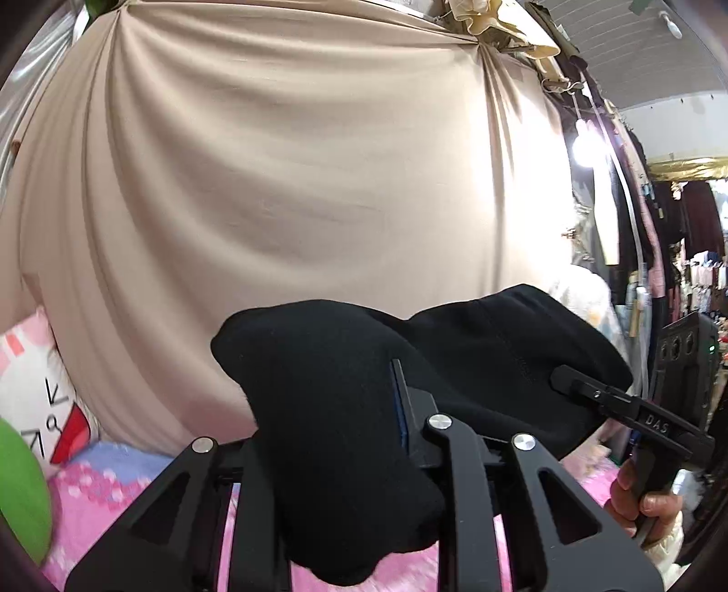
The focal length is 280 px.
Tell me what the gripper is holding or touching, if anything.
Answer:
The gripper is holding a piece of black fabric.
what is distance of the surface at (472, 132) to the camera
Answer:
About 54.0cm from the camera.
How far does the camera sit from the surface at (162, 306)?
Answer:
38.9cm or so.
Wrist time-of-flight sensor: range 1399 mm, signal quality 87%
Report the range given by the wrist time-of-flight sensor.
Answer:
1399 mm
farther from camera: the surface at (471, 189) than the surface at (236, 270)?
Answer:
yes
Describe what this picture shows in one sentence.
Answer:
A black gripper holds up a piece of dark cloth over a pink patterned bed, with a beige curtain behind it, clothes hanging on the right, and a hand holding a similar black device marked DAS.
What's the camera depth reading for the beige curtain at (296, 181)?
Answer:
About 43.0cm.
